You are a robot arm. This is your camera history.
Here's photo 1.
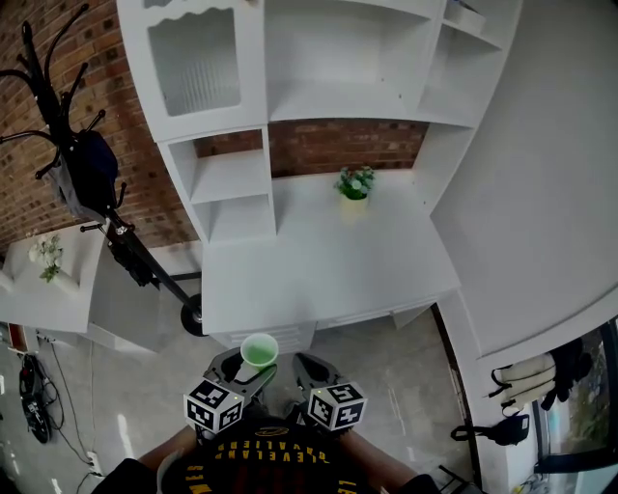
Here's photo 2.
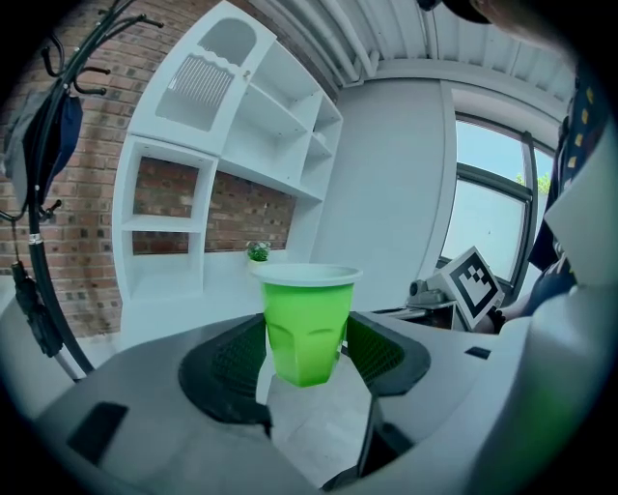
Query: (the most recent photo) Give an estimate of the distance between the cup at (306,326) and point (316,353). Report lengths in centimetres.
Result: 2.2
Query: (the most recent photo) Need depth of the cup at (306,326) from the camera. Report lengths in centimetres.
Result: 7.1
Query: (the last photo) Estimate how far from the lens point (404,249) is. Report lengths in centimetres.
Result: 93.2
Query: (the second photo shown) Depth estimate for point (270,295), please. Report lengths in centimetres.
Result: 7.5
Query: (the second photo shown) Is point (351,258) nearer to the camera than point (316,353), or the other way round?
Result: point (316,353)
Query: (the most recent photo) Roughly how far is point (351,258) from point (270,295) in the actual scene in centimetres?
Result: 110.4
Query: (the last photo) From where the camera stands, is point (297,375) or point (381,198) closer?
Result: point (297,375)
